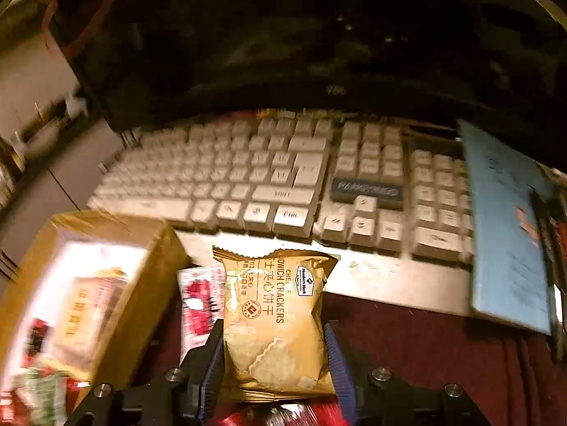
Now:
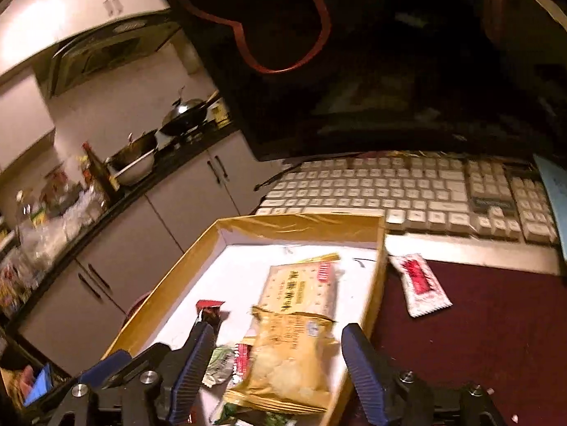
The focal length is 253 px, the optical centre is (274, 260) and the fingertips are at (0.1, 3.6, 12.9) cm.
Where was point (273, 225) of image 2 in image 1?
[90, 224]
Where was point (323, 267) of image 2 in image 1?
[101, 286]
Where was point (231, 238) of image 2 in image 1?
[67, 235]
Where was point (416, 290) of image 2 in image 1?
[194, 327]
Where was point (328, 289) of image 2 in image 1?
[99, 316]
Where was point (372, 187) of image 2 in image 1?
[194, 166]
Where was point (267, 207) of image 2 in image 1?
[95, 196]
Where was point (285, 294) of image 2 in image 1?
[71, 318]
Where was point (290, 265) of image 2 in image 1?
[84, 279]
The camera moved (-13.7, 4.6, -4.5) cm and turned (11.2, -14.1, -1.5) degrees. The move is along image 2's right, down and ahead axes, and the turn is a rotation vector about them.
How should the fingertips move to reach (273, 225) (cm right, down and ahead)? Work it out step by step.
Match in image 1: (90, 224)
Lens distortion: too large to triangulate
Depth ~ 30.2 cm
Right of the camera = (x - centre x) * depth / focal length = (273 - 274) * 30.2 / 253 = -0.1 cm
Down from the camera = (y - centre y) * depth / focal length = (225 - 260) * 30.2 / 253 = -4.2 cm
From the fingertips = (right, down, depth) - fingertips = (-0.1, -4.2, 30.2) - (0.1, 3.6, 12.9) = (-0.2, -7.8, 17.3) cm
Between the fingers? no
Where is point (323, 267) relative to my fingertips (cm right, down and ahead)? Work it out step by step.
Match in image 1: (101, 286)
Lens distortion: too large to triangulate
Depth ~ 23.0 cm
Right of the camera = (x - centre x) * depth / focal length = (323 - 274) * 23.0 / 253 = 4.5 cm
Down from the camera = (y - centre y) * depth / focal length = (267 - 260) * 23.0 / 253 = 0.6 cm
From the fingertips = (right, down, depth) - fingertips = (4.5, 0.6, 23.0) - (0.1, 3.6, 12.9) = (4.4, -3.0, 10.1) cm
Between the fingers? no
